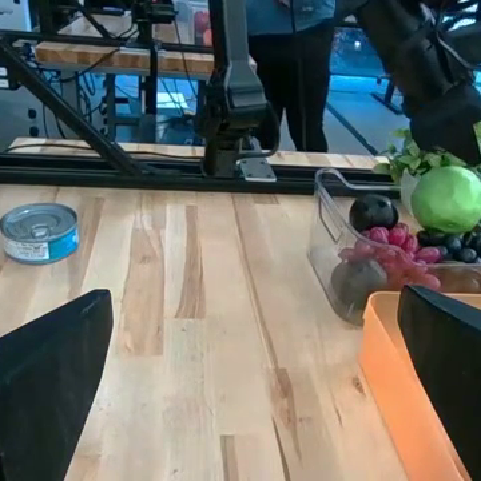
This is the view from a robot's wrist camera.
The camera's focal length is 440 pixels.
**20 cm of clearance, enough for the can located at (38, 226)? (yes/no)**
yes

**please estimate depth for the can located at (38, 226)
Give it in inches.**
roughly 19.4 in

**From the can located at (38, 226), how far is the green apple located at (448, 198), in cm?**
roughly 46.5 cm

